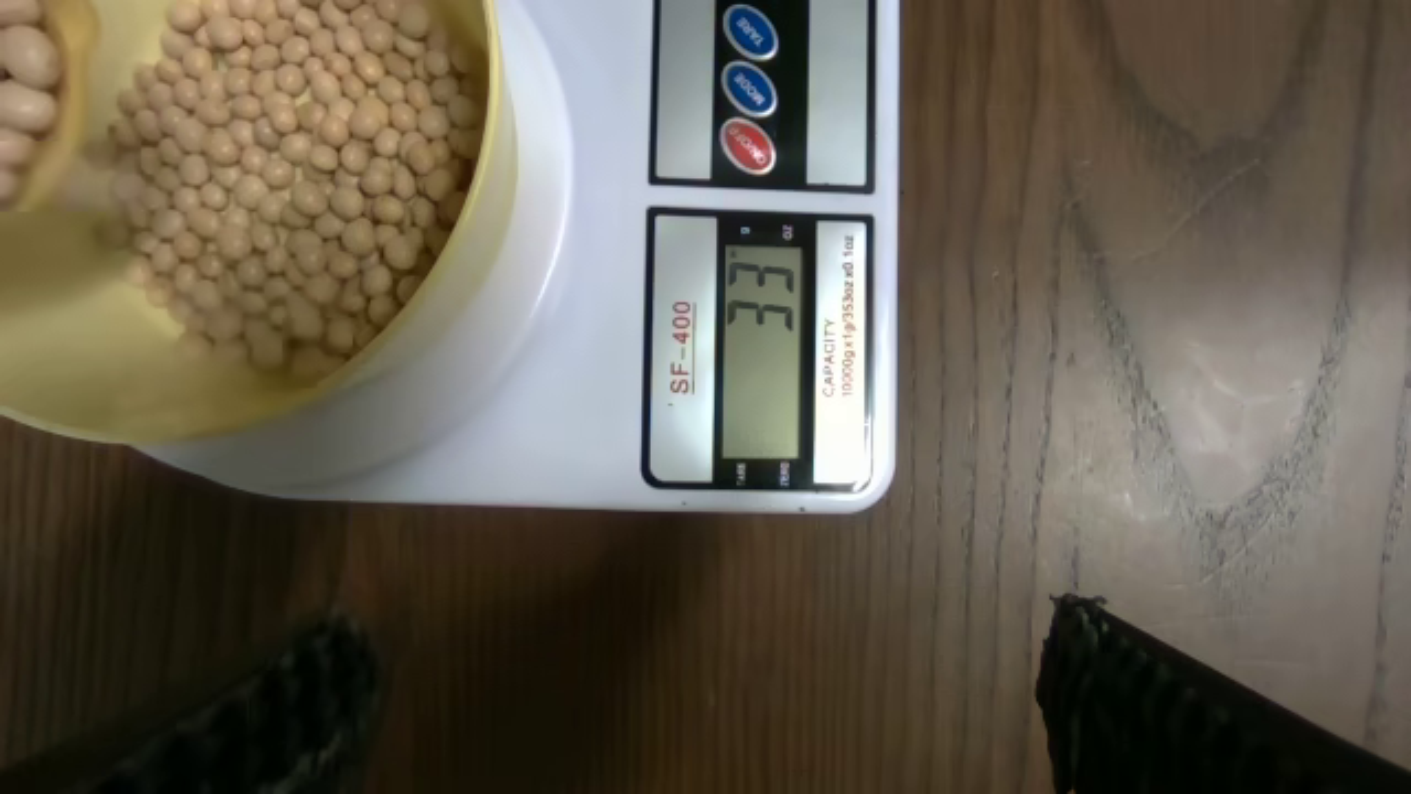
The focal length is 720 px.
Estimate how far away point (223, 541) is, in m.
0.20
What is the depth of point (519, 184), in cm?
15.4
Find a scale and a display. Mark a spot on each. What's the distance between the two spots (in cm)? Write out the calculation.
Scale: at (658, 373), depth ~ 17.4 cm
Display: at (761, 409), depth ~ 17.4 cm
Gap in the image plane ~ 2.6 cm
Depth gap = 17.4 - 17.4 = 0.0 cm
Total distance = sqrt(gap in the image plane**2 + depth gap**2) = sqrt(2.6**2 + 0.0**2) = 2.6 cm
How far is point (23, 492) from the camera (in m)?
0.21
